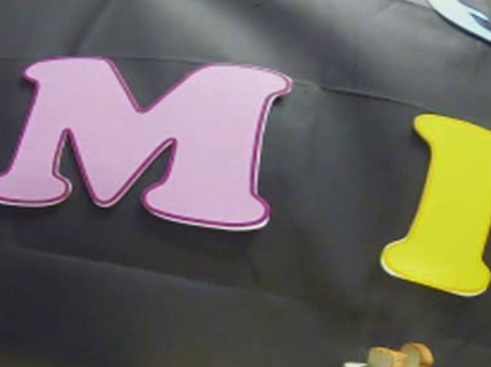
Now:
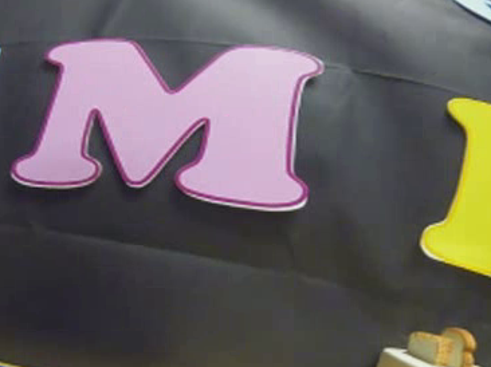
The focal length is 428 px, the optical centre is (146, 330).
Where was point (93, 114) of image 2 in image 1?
[65, 133]
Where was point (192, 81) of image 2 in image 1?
[162, 100]
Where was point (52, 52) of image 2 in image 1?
[30, 70]
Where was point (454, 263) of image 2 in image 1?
[414, 279]
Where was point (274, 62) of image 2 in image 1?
[244, 80]
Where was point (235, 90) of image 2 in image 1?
[203, 110]
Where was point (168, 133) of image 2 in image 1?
[136, 152]
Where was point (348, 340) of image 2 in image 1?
[307, 355]
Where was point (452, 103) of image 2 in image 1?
[419, 120]
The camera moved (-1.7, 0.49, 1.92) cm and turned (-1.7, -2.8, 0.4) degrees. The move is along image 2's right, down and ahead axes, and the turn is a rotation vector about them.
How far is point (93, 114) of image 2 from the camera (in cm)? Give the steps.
Same point in image 1: (65, 133)
Lens distortion: too large to triangulate
Depth ≈ 50.0 cm
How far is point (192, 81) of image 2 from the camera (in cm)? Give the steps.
Same point in image 1: (162, 100)
Lens distortion: too large to triangulate
Depth ≈ 46.7 cm
